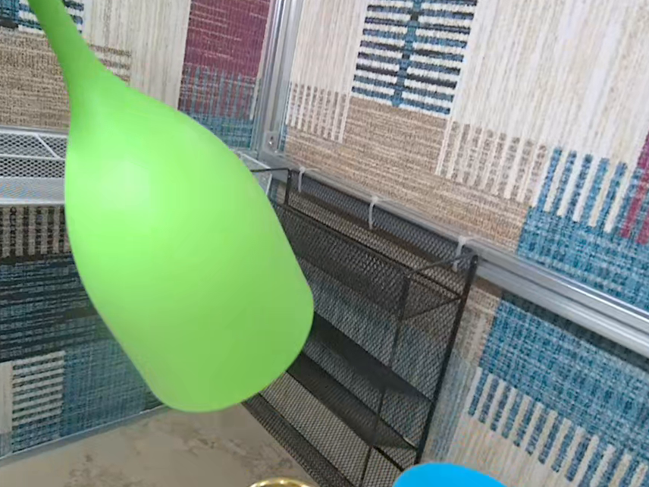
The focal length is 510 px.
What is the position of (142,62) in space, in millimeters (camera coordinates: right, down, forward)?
(-242, -221, 668)

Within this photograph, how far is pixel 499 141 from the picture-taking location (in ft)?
1.92

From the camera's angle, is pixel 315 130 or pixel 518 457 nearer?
pixel 518 457

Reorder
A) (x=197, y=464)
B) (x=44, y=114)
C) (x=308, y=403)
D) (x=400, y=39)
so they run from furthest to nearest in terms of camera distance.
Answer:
(x=308, y=403) > (x=197, y=464) > (x=400, y=39) > (x=44, y=114)

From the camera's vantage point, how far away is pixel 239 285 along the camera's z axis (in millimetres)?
171

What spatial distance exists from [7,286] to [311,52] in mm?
518

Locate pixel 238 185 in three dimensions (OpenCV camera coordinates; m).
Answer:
(-0.031, -0.019, 0.179)

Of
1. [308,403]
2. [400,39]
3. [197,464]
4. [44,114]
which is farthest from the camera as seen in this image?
[308,403]

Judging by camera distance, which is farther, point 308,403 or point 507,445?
point 308,403

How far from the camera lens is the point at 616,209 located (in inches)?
20.23

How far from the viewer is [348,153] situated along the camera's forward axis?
736 millimetres

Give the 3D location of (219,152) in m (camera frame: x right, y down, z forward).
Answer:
(-0.038, -0.030, 0.182)

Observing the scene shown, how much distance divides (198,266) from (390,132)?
1.816 feet

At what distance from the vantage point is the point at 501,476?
2.023 feet

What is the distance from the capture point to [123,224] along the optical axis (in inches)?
6.27

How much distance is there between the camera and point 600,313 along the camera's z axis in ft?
1.61

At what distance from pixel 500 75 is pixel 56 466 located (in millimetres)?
706

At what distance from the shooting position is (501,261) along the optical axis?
0.55 meters

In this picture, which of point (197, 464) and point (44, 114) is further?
point (197, 464)

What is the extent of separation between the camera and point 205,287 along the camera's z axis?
166 mm

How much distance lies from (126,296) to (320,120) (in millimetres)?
631

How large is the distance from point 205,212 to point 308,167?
2.081ft

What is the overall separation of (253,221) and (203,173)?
0.02 metres
